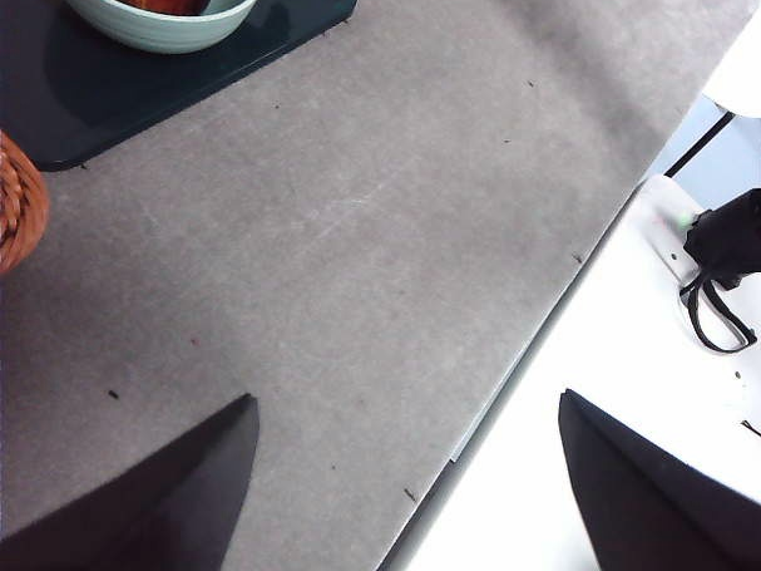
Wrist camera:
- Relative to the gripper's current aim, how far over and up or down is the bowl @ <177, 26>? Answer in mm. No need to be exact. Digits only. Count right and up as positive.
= [-122, 85]
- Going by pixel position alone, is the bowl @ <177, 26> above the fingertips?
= yes
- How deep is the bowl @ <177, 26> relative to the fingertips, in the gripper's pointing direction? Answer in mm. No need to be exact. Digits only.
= 218
